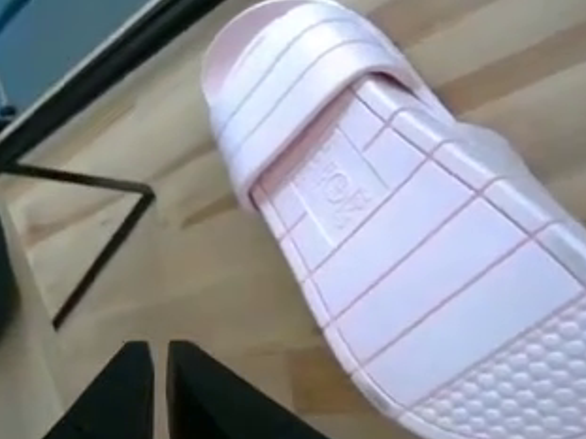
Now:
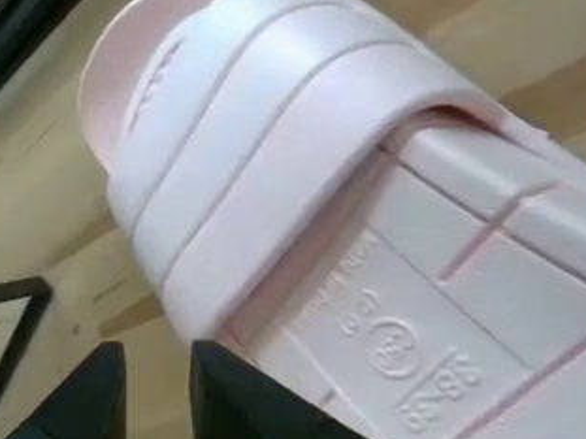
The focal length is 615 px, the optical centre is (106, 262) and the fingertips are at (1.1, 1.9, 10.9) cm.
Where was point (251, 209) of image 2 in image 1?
[283, 117]
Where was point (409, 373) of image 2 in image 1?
[342, 198]
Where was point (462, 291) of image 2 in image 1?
[370, 155]
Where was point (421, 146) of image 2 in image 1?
[367, 88]
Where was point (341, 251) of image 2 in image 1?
[324, 140]
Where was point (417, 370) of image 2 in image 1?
[345, 196]
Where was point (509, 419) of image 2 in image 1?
[379, 215]
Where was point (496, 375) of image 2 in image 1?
[377, 195]
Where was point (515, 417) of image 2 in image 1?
[381, 214]
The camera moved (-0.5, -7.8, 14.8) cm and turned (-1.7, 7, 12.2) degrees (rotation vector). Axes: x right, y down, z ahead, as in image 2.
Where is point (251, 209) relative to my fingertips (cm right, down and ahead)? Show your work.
In image 1: (283, 117)
Lens distortion: small
Without the rotation = (283, 117) rotated by (1.7, -7, -12.2) degrees = (170, 76)
Parallax in y = 76 - 209 = -133 px
Pixels from centre = 76 - 262 = -186 px
Depth = (focal length * move down - pixels from centre * move ahead) / parallax = (615 * (-7.8) - (-186) * 14.8) / (-133) = (-4797 - (-2752.8)) / (-133) = -2044.2 / (-133) = 15.4 cm
Right of the camera = (x - centre x) * depth / focal length = (251 - 106) * 15.4 / 615 = 3.6 cm
Down from the camera = (y - centre y) * depth / focal length = (209 - 262) * 15.4 / 615 = -1.3 cm
Offset = (right, down, depth) - fingertips = (3.6, -1.3, 15.4) - (1.1, 1.9, 10.9) = (2.5, -3.2, 4.5) cm
Between the fingers? no
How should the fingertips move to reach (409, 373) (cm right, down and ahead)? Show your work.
In image 1: (342, 198)
Lens distortion: small
Without the rotation = (342, 198) rotated by (1.7, -7, -12.2) degrees = (241, 143)
Parallax in y = 143 - 373 = -230 px
Pixels from centre = 143 - 262 = -119 px
Depth = (focal length * move down - pixels from centre * move ahead) / parallax = (615 * (-7.8) - (-119) * 14.8) / (-230) = (-4797 - (-1761.2)) / (-230) = -3035.8 / (-230) = 13.2 cm
Right of the camera = (x - centre x) * depth / focal length = (409 - 106) * 13.2 / 615 = 6.5 cm
Down from the camera = (y - centre y) * depth / focal length = (373 - 262) * 13.2 / 615 = 2.4 cm
Offset = (right, down, depth) - fingertips = (6.5, 2.4, 13.2) - (1.1, 1.9, 10.9) = (5.4, 0.5, 2.3) cm
Between the fingers? no
